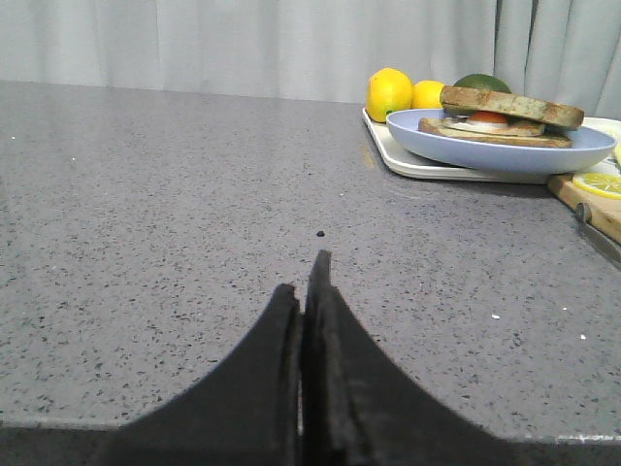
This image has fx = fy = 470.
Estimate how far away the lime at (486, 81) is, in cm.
59.7
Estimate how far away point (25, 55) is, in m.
0.725
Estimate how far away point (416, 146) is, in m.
0.452
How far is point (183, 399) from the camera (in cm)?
6.7
